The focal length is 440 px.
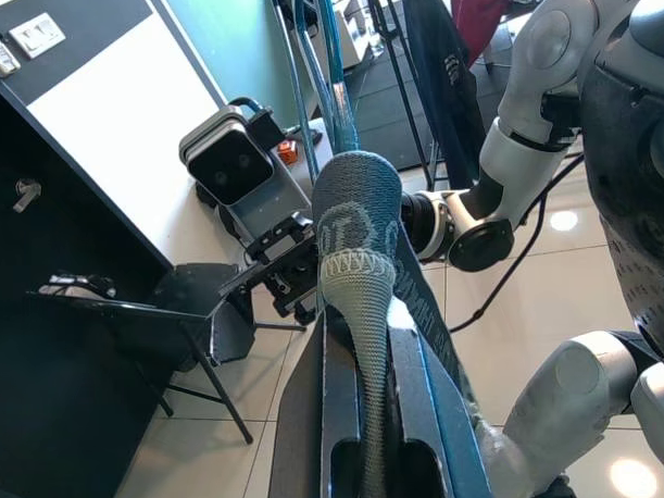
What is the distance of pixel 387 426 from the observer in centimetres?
7.4

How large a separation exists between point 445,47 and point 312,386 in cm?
122.1

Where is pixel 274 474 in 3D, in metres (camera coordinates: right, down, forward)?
(-0.009, 0.034, 0.067)

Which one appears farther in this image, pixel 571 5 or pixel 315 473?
pixel 571 5

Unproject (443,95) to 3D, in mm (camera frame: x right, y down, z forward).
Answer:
(297, -410, 1174)

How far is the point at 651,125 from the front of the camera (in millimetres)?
195

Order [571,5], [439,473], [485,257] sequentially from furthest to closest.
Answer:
[485,257]
[571,5]
[439,473]

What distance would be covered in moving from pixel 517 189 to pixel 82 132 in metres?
1.193

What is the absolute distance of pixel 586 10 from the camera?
0.901 feet

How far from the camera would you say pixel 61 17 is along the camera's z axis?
1188mm

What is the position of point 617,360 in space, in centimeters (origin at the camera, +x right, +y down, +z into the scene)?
(26.1, 10.2, 40.5)

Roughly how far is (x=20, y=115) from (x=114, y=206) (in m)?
0.304

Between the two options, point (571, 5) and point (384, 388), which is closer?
point (384, 388)

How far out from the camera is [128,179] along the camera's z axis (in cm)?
129.3

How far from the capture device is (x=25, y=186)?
44.34 inches

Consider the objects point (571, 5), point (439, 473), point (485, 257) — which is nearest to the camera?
point (439, 473)

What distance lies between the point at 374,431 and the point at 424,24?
1.205 metres

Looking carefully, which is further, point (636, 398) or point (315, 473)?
point (636, 398)

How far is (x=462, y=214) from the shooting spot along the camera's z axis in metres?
0.431

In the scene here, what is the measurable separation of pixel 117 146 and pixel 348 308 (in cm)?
138.5

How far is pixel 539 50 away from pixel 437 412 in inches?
12.19

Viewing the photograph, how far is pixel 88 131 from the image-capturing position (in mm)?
1207

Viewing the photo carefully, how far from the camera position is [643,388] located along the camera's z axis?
0.367 meters
